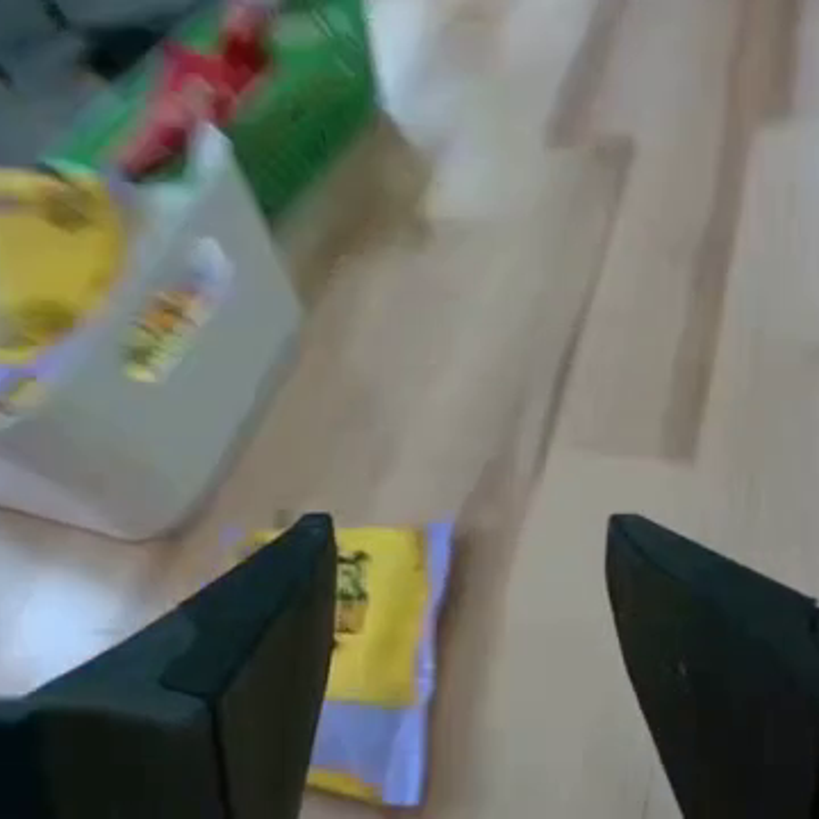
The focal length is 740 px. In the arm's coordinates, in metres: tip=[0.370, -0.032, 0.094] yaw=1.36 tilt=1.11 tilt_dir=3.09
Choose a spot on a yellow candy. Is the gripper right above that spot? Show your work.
Yellow candy: pixel (374, 656)
Spot straight below the gripper: (572, 749)
Offset right in the image ≈ -0.047 m
Offset up in the image ≈ 0.025 m
Image right, in the arm's axes = (cos(yaw), sin(yaw)) = (cos(1.36), sin(1.36)) = (0.209, 0.978)
Image up, in the arm's axes = (-sin(yaw), cos(yaw)) = (-0.978, 0.209)
Move = offset right · image right + offset up · image up = -0.047 · (0.209, 0.978) + 0.025 · (-0.978, 0.209) = (-0.034, -0.041) m
New position = tip + move = (0.370, -0.032) + (-0.034, -0.041) = (0.336, -0.073) m
Length of the move = √((-0.034)² + (-0.041)²) = 0.053 m
Lined up (within 0.02 m)? 0.053 ≥ 0.02, so no
